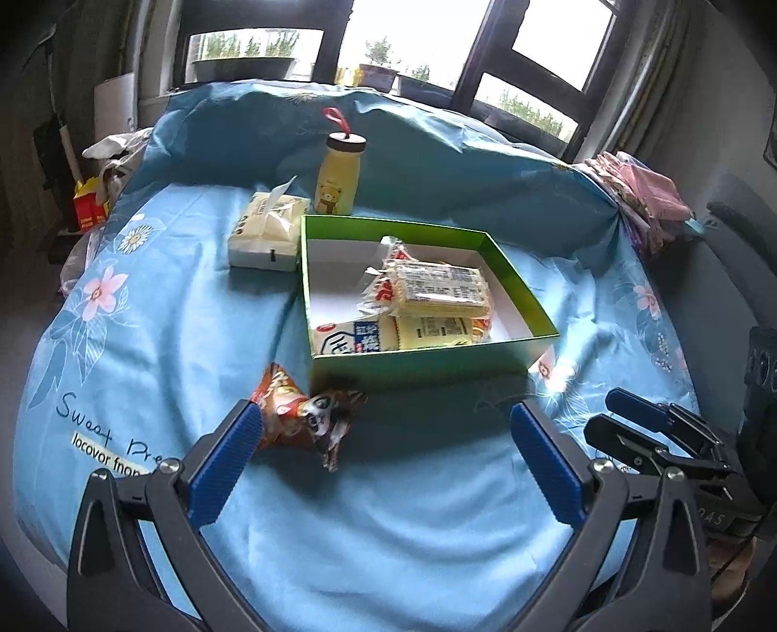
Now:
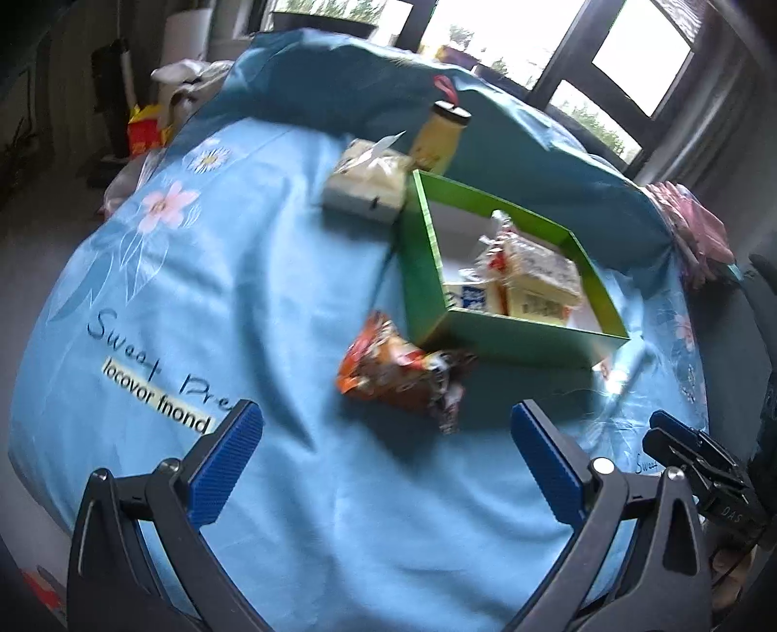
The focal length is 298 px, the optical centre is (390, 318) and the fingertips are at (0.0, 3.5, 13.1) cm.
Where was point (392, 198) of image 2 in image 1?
[287, 247]
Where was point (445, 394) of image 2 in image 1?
[327, 434]
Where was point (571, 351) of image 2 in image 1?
[487, 363]
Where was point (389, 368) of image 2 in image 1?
[272, 418]
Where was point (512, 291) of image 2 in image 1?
[399, 319]
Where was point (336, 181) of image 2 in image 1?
[235, 242]
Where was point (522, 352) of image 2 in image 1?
[425, 377]
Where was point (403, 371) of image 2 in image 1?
[281, 420]
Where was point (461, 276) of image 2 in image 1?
[358, 311]
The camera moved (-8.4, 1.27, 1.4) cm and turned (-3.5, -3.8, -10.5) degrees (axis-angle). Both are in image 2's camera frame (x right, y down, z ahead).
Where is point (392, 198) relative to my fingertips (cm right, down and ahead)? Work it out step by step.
Match in image 1: (287, 247)
Lens distortion: too large to triangulate
Estimated depth ~ 31.6 cm
Right of the camera ~ 0.2 cm
Down from the camera ~ -13.5 cm
Offset = (right, down, depth) - fingertips = (0.2, -13.5, 31.6) - (0.0, 3.5, 13.1) = (0.2, -17.0, 18.5) cm
If I closed now, would that point be between the fingertips? no
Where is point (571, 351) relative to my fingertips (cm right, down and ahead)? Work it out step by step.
Match in image 1: (487, 363)
Lens distortion: too large to triangulate
Estimated depth ~ 27.5 cm
Right of the camera ~ 19.3 cm
Down from the camera ~ 3.5 cm
Offset = (right, down, depth) - fingertips = (19.3, 3.5, 27.5) - (0.0, 3.5, 13.1) = (19.3, 0.0, 14.4) cm
If I closed now, would that point be between the fingertips? no
